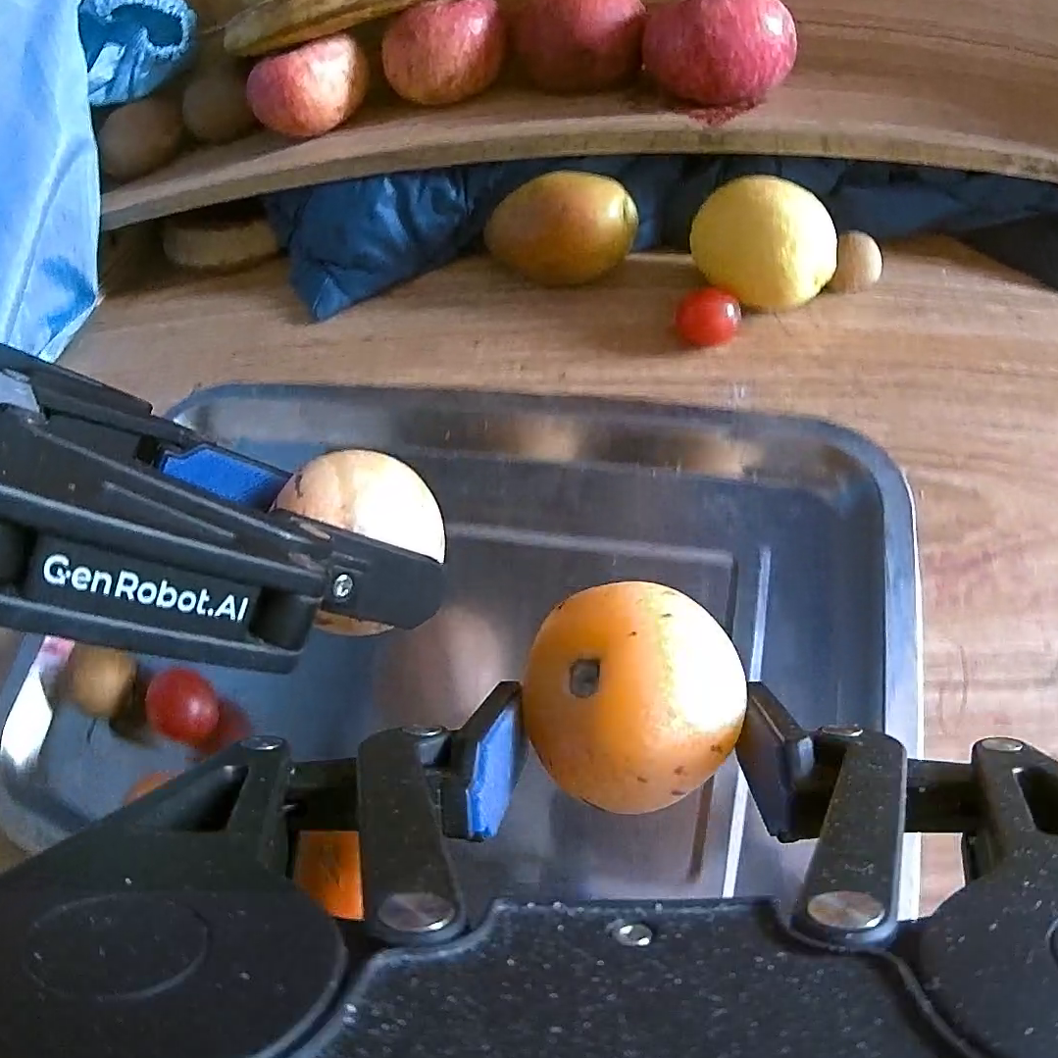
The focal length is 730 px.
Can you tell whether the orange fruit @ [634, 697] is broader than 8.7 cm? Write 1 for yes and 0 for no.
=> 0
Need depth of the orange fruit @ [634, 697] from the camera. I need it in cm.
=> 11.5
